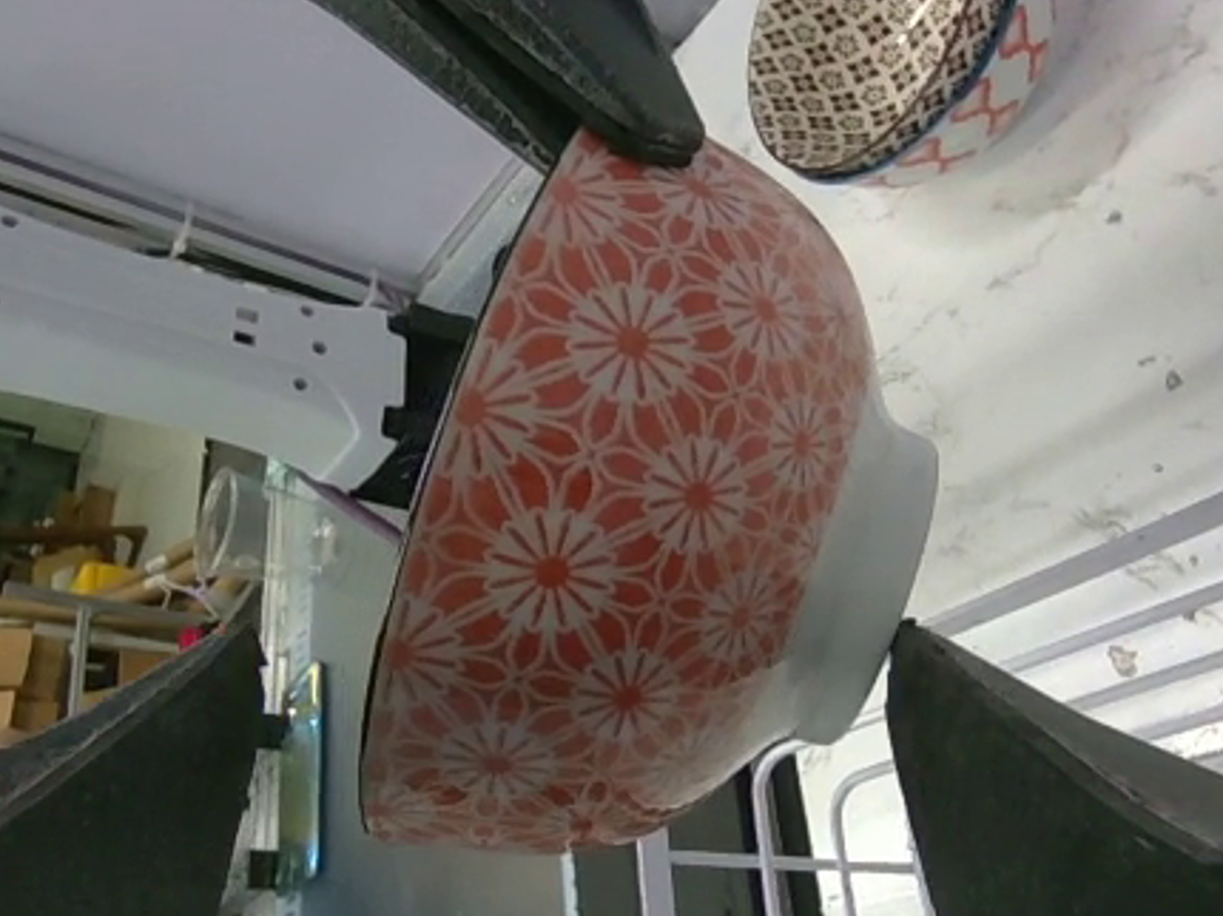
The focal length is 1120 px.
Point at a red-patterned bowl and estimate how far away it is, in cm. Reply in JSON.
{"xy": [669, 519], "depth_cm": 12.0}
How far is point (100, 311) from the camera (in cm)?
39.5
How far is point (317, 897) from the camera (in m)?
0.780
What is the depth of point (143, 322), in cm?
40.2
